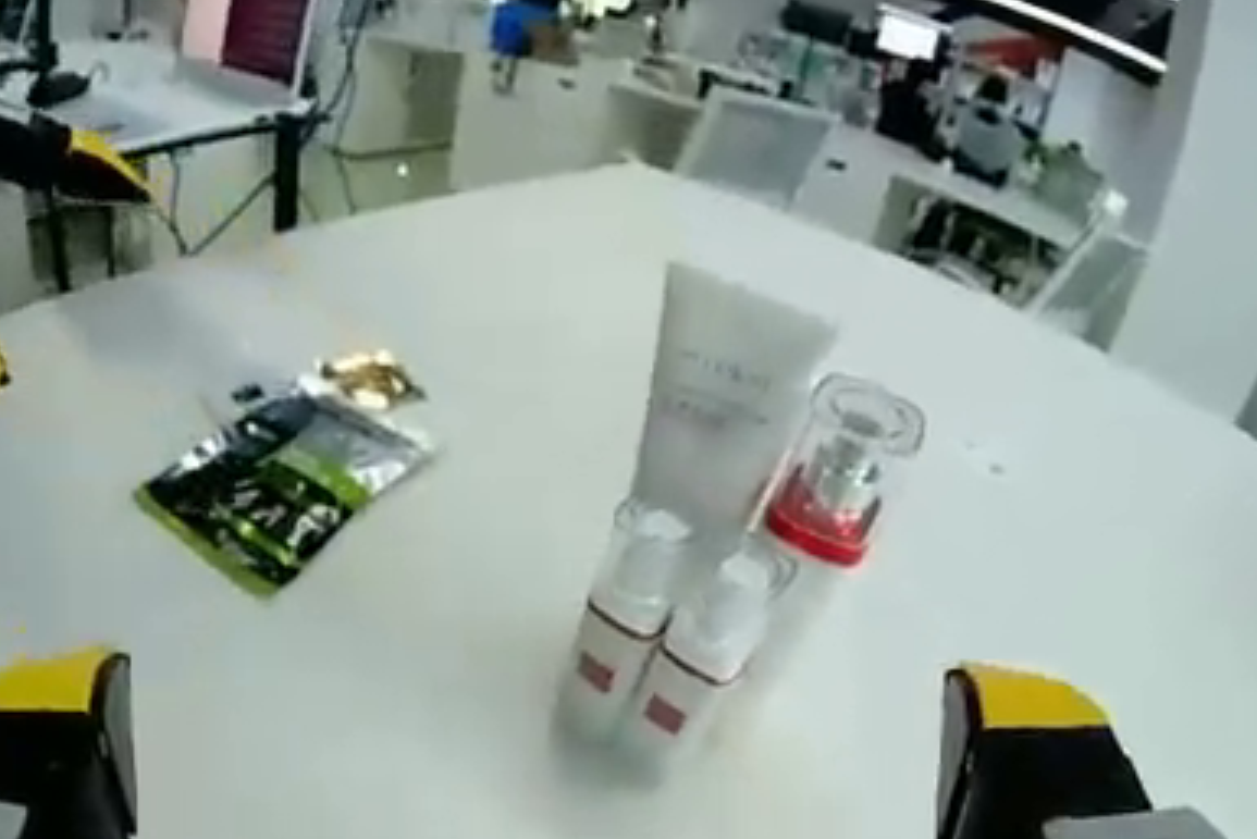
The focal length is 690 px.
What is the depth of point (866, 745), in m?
0.259
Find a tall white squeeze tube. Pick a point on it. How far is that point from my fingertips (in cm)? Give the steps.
Where the fingertips would meet: pixel (592, 632), depth ≈ 12.8 cm
Tall white squeeze tube: pixel (739, 354), depth ≈ 21.7 cm
Ahead = object depth − fingertip depth = 21.7 − 12.8 = 8.9 cm
Right of the fingertips ≈ 5.5 cm
Down from the fingertips ≈ -5.4 cm
Straight-line distance = √(ahead² + right² + down²) = √(8.9² + 5.5² + (-5.4)²) = 11.8 cm
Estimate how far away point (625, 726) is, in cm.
23.1
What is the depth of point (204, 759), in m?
0.217
